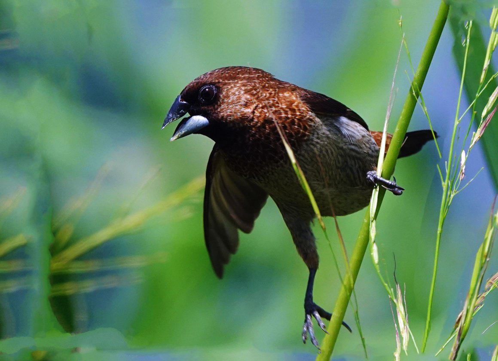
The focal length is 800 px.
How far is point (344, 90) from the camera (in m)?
0.311
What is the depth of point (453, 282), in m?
0.307
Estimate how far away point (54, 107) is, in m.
0.314
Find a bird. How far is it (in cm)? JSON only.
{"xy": [268, 163], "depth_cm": 27.1}
